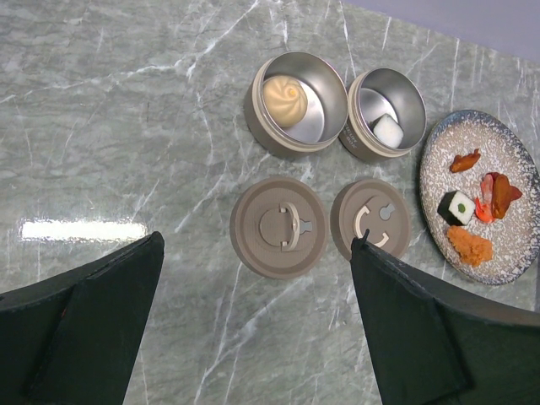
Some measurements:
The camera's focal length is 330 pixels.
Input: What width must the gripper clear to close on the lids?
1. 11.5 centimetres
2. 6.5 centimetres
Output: 1
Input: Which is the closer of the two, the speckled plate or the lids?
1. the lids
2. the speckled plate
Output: 1
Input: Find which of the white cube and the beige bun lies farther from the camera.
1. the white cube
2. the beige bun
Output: 1
